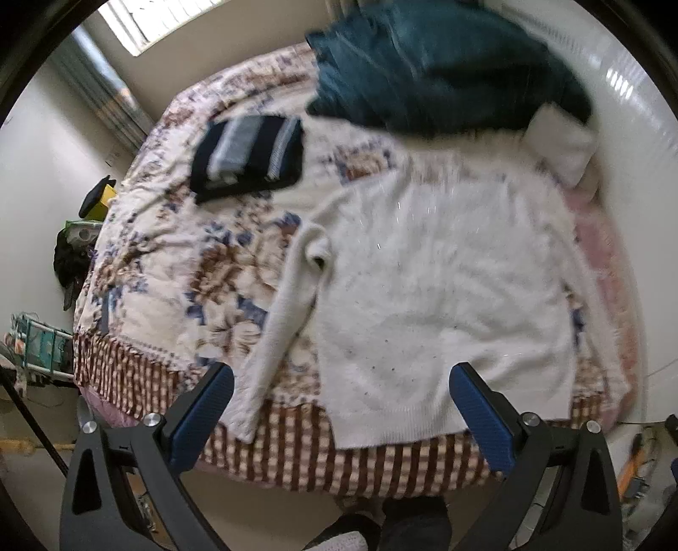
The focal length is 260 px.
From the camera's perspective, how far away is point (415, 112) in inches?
17.46

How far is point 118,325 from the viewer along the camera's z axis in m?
0.464

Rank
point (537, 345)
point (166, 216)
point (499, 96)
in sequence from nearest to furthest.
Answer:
point (537, 345)
point (499, 96)
point (166, 216)

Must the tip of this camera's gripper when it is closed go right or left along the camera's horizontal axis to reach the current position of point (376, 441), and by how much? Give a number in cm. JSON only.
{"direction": "right", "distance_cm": 5.0}

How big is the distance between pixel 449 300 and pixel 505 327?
10.0cm

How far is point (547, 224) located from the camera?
0.367m

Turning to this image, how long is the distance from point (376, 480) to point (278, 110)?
90.2 centimetres

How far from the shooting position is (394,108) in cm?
45.3

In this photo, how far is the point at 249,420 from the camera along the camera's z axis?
1.142 ft

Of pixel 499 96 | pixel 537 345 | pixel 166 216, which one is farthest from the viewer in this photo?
pixel 166 216

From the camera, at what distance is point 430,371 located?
0.330 meters

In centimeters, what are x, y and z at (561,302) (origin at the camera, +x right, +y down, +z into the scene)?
(37.2, 2.7, 32.0)

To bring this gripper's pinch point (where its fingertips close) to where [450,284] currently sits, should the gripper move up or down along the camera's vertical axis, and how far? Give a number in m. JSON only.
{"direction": "up", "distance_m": 0.039}

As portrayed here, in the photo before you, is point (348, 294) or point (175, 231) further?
point (175, 231)

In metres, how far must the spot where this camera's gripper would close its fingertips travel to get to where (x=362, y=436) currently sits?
0.252

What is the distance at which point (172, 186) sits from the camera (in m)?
0.607

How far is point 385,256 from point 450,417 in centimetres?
26.3

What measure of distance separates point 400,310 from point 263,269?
24.4 cm

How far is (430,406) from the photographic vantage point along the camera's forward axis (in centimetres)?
31.2

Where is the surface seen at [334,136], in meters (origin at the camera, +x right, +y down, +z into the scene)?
(-0.014, -0.357, 0.543)

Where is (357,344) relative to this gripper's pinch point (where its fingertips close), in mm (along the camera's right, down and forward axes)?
(24, 47, 233)

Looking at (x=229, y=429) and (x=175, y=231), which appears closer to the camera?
(x=229, y=429)

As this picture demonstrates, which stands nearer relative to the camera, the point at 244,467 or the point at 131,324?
the point at 244,467

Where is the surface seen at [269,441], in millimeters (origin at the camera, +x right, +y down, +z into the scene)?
(-109, 236, 337)

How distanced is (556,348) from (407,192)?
0.377 metres

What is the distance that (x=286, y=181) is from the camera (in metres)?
0.514

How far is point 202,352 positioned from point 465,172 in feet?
2.001
